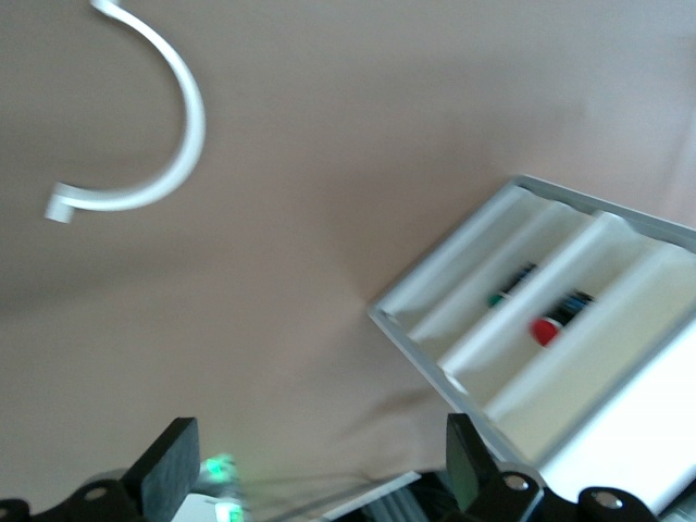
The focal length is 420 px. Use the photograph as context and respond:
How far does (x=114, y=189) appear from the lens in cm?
37.9

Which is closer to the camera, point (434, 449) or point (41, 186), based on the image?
point (41, 186)

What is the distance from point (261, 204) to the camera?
0.45 m

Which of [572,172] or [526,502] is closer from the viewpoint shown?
[526,502]

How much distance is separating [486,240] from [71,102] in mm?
482

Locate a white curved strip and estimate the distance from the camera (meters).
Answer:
(195,123), 0.371 meters

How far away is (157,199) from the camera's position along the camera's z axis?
1.307 ft

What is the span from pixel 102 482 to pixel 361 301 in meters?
0.47

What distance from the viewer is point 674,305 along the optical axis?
375 mm

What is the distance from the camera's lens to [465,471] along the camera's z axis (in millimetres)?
123

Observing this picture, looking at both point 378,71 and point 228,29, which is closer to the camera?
point 228,29

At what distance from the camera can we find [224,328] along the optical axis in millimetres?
494

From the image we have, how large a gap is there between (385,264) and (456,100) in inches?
8.54

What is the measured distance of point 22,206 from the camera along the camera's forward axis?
0.35m

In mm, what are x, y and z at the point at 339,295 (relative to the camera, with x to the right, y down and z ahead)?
(-15, 38, 546)

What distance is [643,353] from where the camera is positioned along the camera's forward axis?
1.178 feet

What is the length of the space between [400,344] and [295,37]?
343 millimetres

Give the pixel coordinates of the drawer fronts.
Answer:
(566, 326)

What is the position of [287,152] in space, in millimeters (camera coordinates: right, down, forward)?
(-66, -116, 433)
